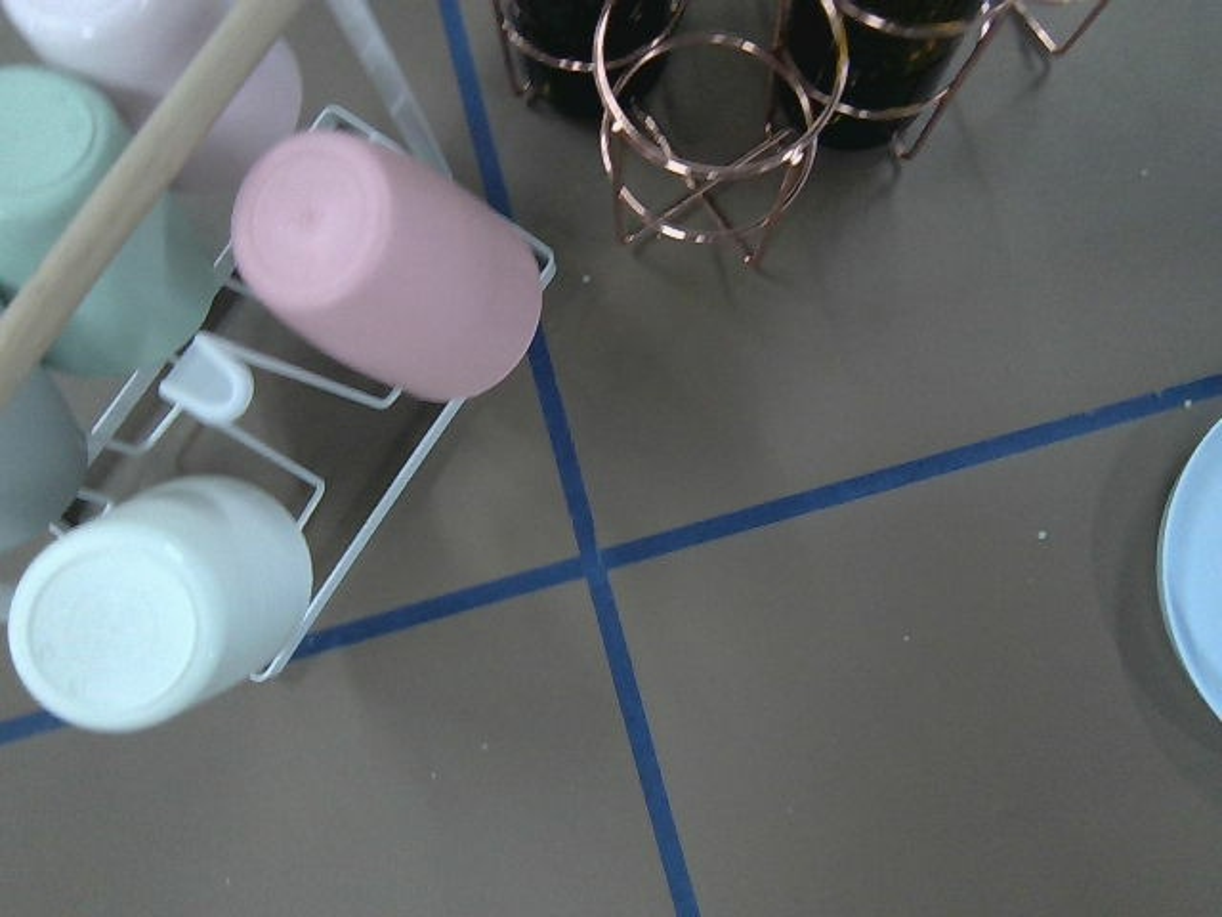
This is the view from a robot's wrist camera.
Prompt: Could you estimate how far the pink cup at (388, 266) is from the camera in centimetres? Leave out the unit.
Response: 25.9

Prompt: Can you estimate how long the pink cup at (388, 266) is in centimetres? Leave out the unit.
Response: 11.6

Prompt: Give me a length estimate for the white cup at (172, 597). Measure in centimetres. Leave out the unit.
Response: 9.7

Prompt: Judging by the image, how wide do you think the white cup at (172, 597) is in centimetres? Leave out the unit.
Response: 6.0

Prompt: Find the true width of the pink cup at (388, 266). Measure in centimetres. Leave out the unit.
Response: 6.7

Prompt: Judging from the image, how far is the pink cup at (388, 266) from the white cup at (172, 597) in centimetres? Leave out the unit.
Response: 11.1

